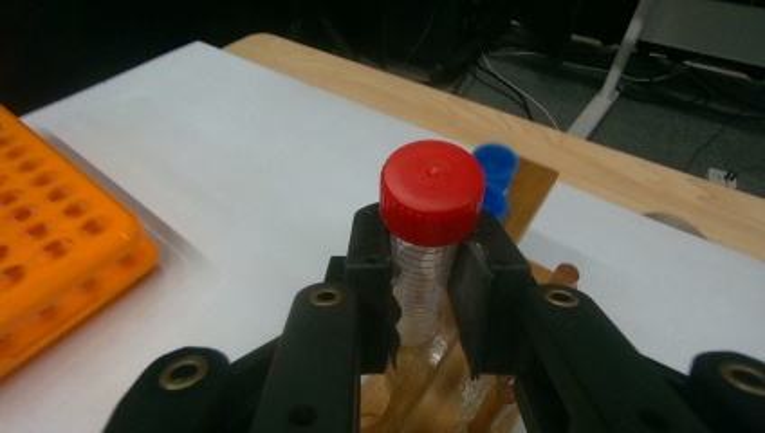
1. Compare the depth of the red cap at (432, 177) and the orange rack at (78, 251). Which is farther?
the orange rack
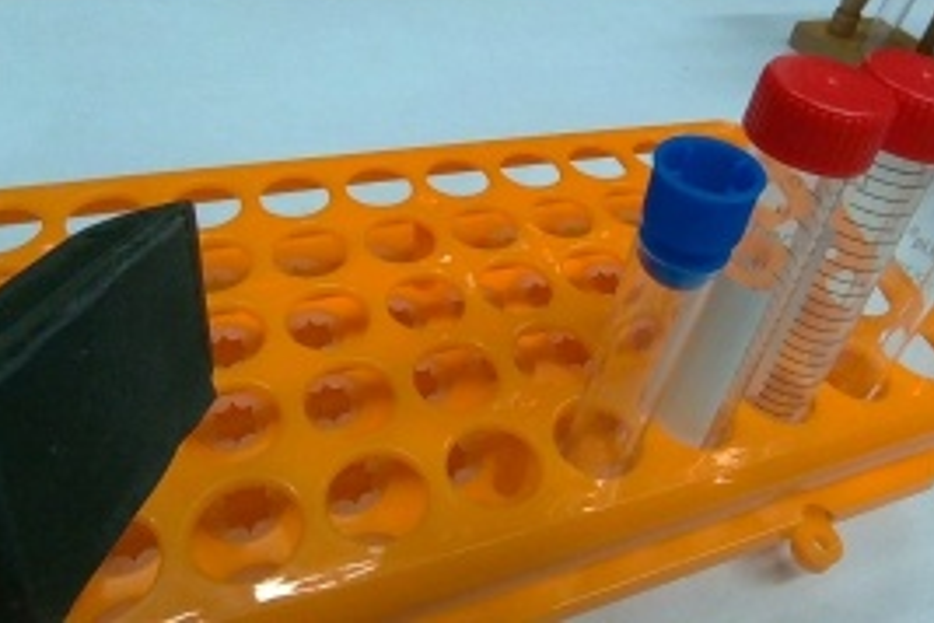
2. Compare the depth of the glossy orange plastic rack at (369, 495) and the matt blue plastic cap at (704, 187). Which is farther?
the glossy orange plastic rack
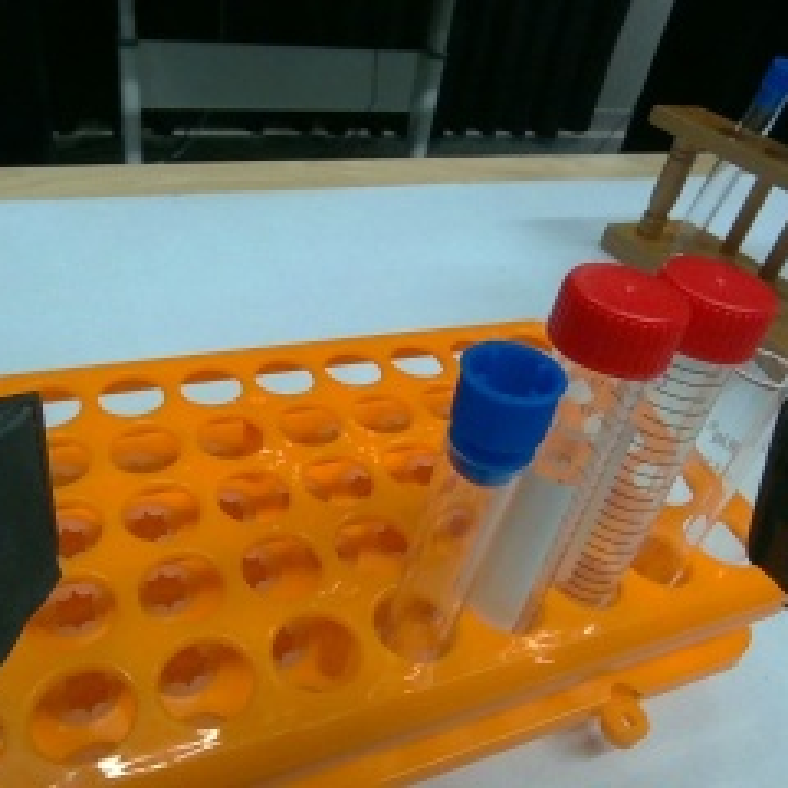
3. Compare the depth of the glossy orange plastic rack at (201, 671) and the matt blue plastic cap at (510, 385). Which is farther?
the glossy orange plastic rack
